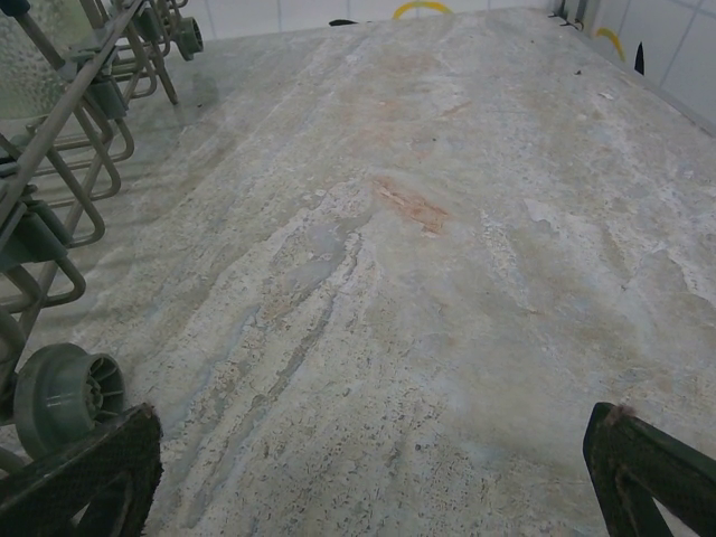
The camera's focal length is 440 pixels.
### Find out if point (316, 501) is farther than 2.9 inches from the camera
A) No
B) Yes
B

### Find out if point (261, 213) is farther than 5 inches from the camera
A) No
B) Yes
B

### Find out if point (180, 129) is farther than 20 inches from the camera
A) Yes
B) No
B

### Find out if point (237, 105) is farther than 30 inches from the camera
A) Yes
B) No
B

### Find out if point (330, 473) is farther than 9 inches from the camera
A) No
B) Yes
A

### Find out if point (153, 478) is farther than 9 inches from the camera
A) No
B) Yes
A

